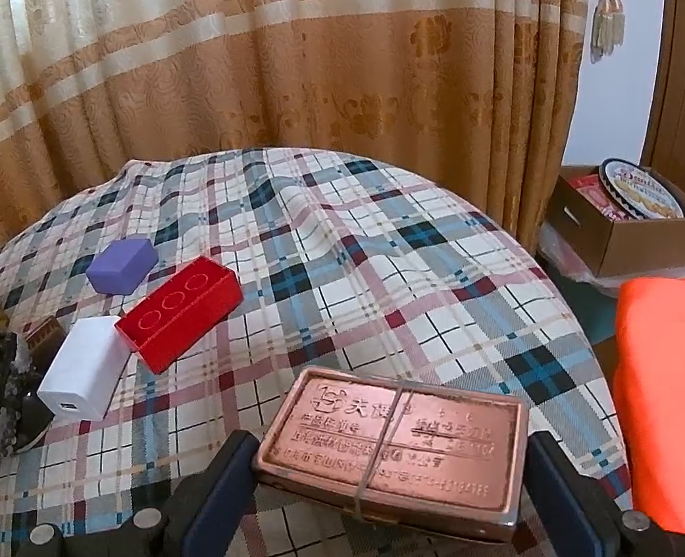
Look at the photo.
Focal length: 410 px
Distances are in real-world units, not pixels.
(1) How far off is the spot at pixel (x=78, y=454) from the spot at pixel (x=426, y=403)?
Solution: It comes to 16.3cm.
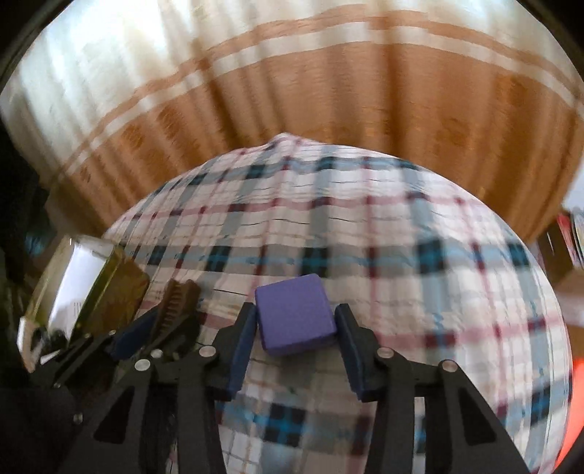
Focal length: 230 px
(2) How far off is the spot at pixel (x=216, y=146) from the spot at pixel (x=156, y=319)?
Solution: It comes to 42.5cm.
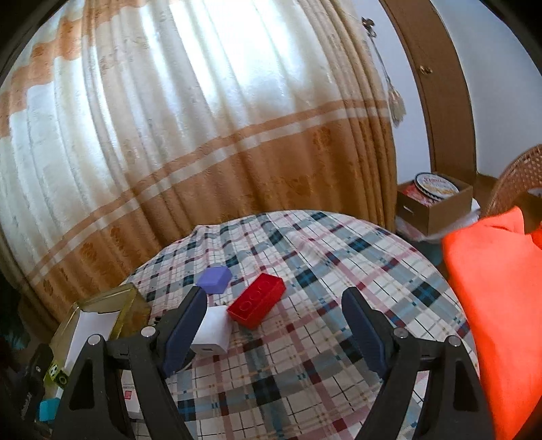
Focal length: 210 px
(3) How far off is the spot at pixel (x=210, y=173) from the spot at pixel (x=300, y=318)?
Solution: It comes to 48.0cm.
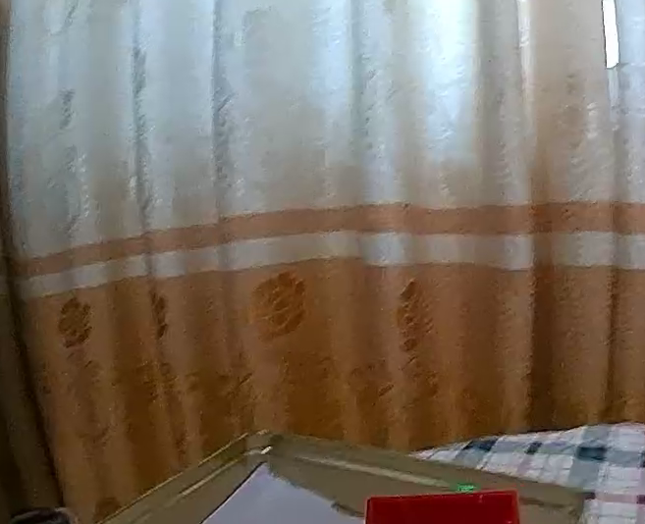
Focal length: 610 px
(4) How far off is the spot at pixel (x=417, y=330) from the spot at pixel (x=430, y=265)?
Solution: It comes to 7.3cm.
